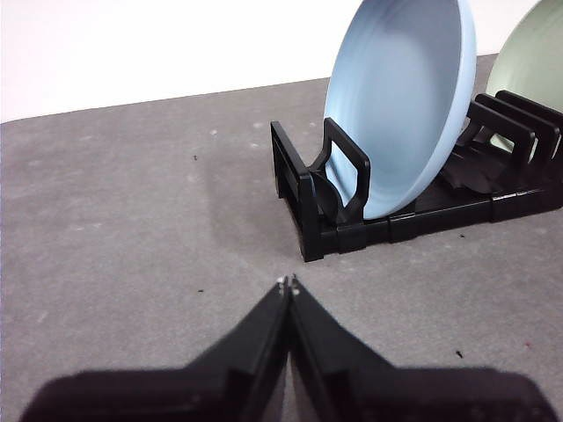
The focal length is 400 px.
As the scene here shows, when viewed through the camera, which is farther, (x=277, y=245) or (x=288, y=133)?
(x=288, y=133)

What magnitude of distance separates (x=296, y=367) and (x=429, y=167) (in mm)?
189

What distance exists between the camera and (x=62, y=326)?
0.279 meters

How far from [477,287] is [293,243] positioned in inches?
5.65

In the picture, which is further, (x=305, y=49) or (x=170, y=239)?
(x=305, y=49)

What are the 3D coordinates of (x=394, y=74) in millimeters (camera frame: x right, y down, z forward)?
(91, -118, 343)

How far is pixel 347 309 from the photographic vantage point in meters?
0.275

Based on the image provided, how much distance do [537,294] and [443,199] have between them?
0.119 m

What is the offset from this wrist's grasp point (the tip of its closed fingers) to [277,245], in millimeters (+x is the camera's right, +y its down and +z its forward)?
(-9, 2, 205)

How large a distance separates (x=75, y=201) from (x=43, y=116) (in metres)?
0.342

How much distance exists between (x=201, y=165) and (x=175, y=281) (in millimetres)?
197

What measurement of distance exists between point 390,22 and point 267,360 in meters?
0.336

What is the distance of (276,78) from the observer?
730 mm

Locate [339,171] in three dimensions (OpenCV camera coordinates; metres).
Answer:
(0.050, -0.038, 0.385)

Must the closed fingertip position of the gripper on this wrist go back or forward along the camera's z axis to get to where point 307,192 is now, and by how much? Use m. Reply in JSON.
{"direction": "forward", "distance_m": 0.156}

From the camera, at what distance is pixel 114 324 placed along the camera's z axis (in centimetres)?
27.7

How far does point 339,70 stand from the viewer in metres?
0.393

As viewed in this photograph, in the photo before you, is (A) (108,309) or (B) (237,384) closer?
(B) (237,384)

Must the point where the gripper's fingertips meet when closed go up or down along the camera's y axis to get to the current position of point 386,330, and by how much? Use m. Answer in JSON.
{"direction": "down", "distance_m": 0.050}

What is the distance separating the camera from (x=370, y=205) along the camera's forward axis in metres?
0.316

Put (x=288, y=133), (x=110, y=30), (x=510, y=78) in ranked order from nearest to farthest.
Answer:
(x=510, y=78), (x=288, y=133), (x=110, y=30)

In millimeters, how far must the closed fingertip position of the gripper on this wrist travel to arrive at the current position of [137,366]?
164

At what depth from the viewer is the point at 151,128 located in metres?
0.583

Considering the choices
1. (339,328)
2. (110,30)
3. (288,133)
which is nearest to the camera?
(339,328)

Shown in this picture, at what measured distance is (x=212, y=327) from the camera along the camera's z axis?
269 mm

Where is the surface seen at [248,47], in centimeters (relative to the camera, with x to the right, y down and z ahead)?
(-6.9, -28.4, 69.2)

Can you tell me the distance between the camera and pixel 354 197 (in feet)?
1.053
